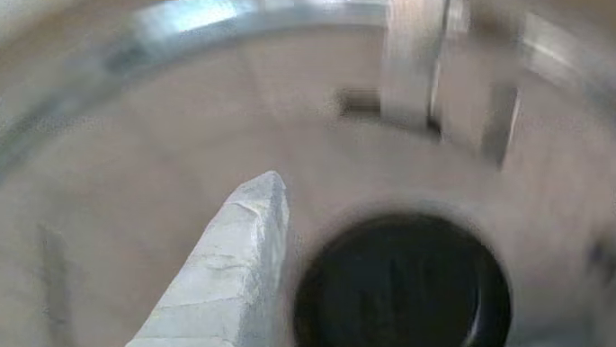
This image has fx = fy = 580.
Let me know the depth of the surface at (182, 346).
approx. 79 mm
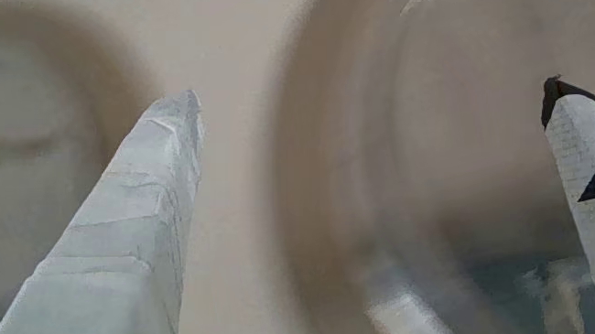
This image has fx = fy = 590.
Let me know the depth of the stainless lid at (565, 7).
approx. 223 mm
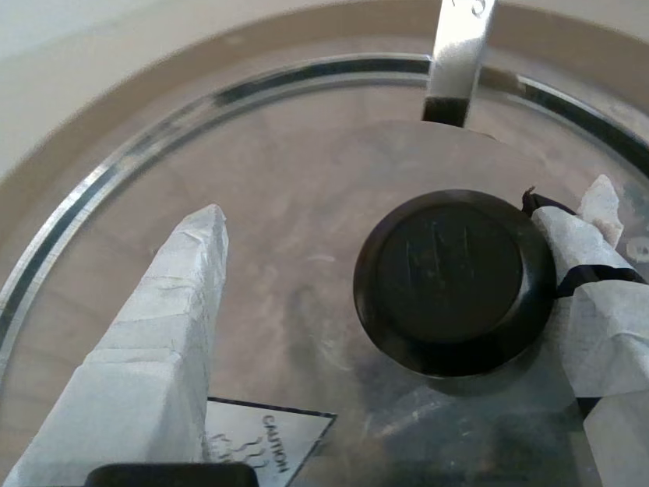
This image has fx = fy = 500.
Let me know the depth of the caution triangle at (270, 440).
approx. 120 mm
